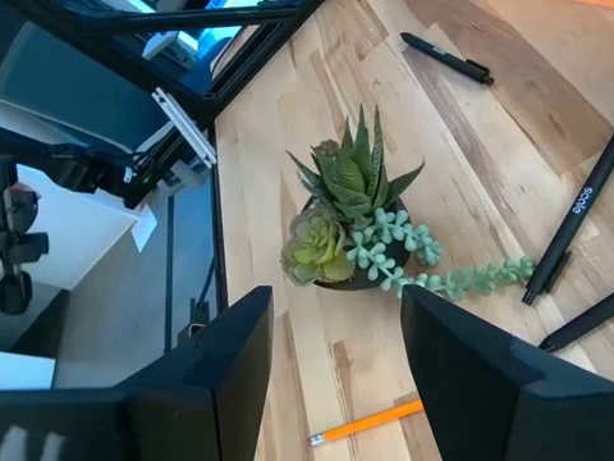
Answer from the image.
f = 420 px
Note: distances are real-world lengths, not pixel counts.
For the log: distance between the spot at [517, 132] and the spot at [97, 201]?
Approximately 3167 millimeters.
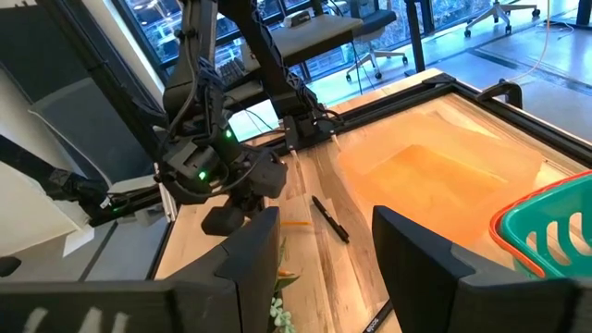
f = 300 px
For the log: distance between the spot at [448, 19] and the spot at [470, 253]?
Approximately 4035 millimeters.
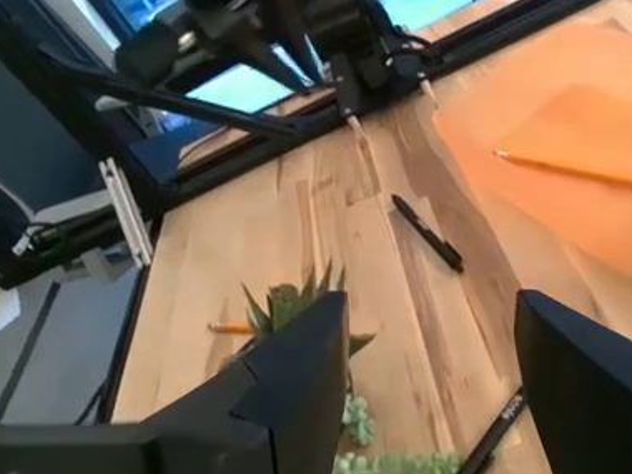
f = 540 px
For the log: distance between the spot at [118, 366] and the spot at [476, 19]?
Approximately 633 millimeters.
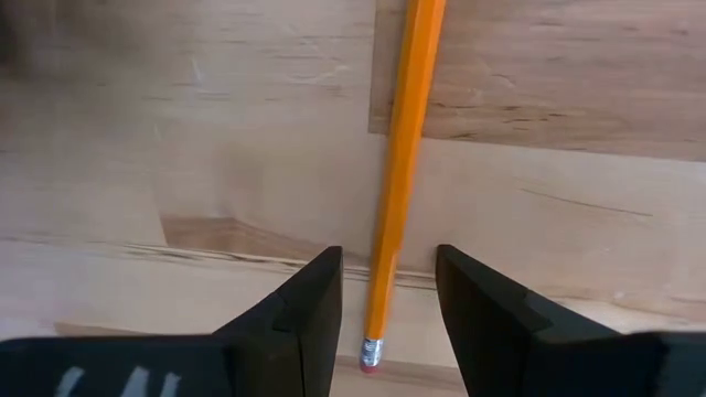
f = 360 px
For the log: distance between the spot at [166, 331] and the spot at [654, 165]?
Approximately 170 millimeters.
